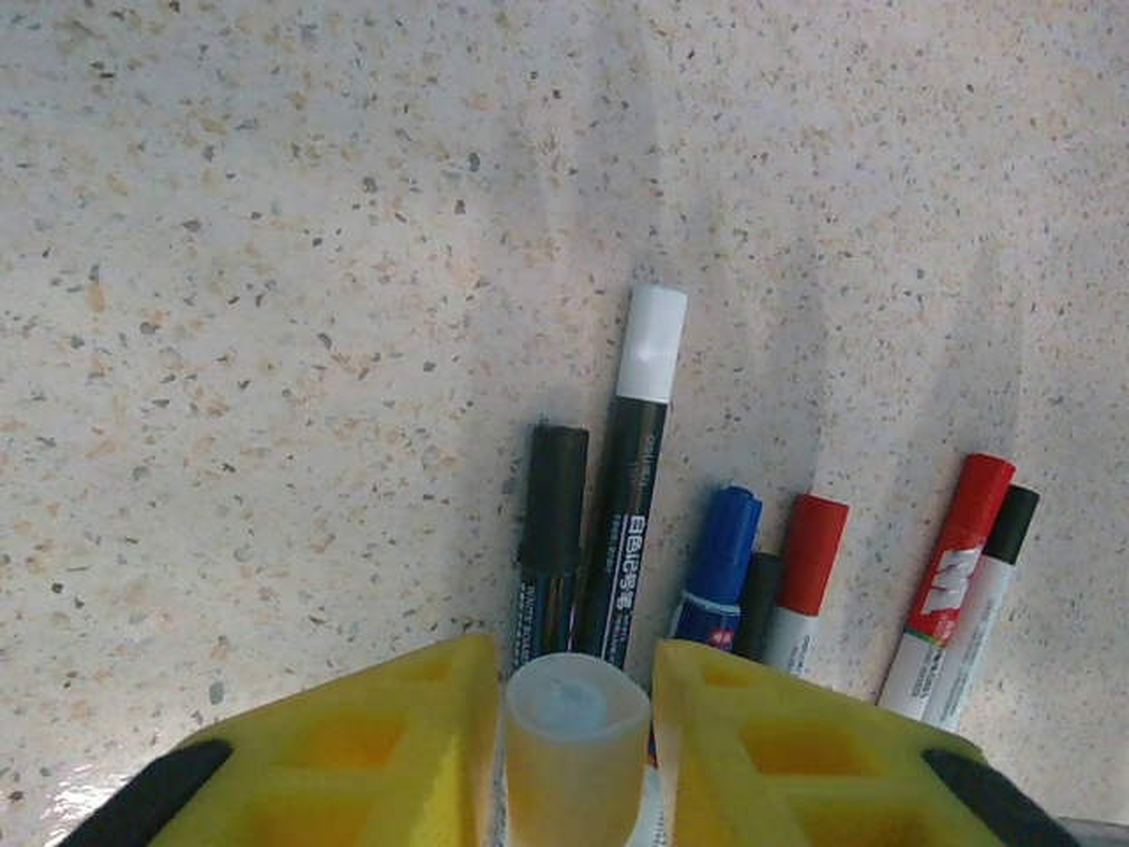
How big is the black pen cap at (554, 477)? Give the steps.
True size ~ 3.9 cm
Endpoints: (548, 574), (558, 426)
Size in pixels = sqrt((558 - 548)**2 + (574 - 426)**2) = 148 px
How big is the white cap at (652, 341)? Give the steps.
True size ~ 3.0 cm
Endpoints: (642, 400), (661, 289)
Size in pixels = sqrt((661 - 642)**2 + (400 - 289)**2) = 113 px
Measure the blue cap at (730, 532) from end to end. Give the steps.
True size ~ 3.5 cm
Endpoints: (710, 601), (743, 489)
Size in pixels = sqrt((743 - 710)**2 + (601 - 489)**2) = 117 px
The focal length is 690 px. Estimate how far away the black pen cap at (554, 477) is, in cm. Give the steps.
Distance = focal length * true size / size in pixels = 690 * 3.9 / 148 = 18.2 cm
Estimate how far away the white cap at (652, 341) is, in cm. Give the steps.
Distance = focal length * true size / size in pixels = 690 * 3.0 / 113 = 18.3 cm
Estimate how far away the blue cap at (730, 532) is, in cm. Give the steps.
Distance = focal length * true size / size in pixels = 690 * 3.5 / 117 = 20.6 cm
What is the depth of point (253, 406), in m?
0.156
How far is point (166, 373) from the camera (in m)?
0.148
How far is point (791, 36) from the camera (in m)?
0.209
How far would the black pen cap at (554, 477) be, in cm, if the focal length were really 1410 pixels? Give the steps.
Distance = focal length * true size / size in pixels = 1410 * 3.9 / 148 = 37.2 cm
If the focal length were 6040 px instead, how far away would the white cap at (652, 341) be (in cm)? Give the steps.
Distance = focal length * true size / size in pixels = 6040 * 3.0 / 113 = 160.4 cm
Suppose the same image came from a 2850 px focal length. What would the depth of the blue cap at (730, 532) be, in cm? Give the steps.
Distance = focal length * true size / size in pixels = 2850 * 3.5 / 117 = 85.3 cm
